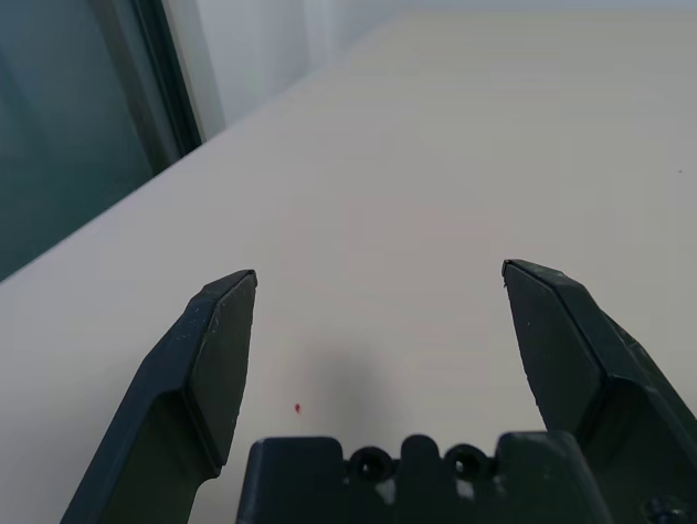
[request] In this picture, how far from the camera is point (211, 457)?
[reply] 89 mm
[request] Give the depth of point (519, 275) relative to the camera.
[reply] 112 mm
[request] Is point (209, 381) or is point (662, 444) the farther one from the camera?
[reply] point (209, 381)
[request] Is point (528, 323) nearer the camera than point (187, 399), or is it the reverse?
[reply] point (187, 399)
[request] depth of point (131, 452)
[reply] 68 mm
